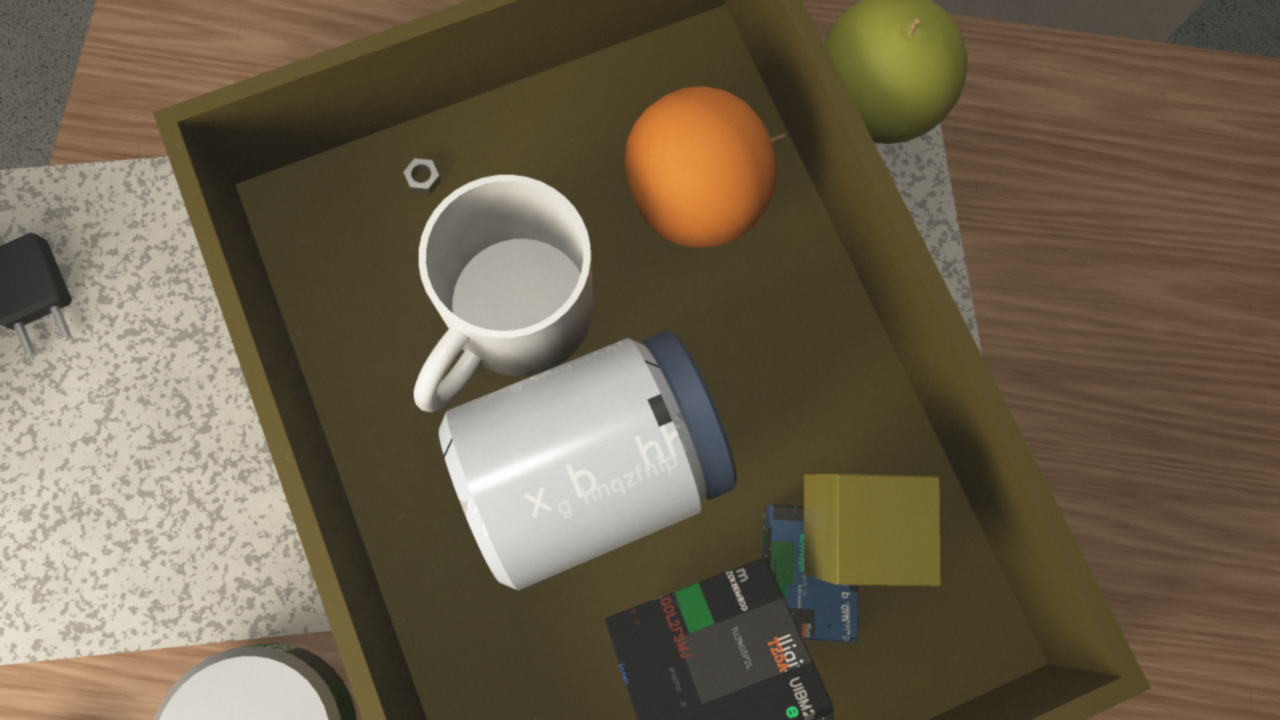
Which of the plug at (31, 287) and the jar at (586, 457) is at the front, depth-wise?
The closer one is the jar.
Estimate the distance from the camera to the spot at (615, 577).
The depth is 0.484 meters.
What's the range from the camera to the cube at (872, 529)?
Roughly 0.424 meters.
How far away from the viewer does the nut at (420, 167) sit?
The depth is 0.523 meters.
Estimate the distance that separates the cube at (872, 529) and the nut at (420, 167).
roughly 0.293 meters
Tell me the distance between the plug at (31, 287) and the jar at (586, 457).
roughly 0.304 meters
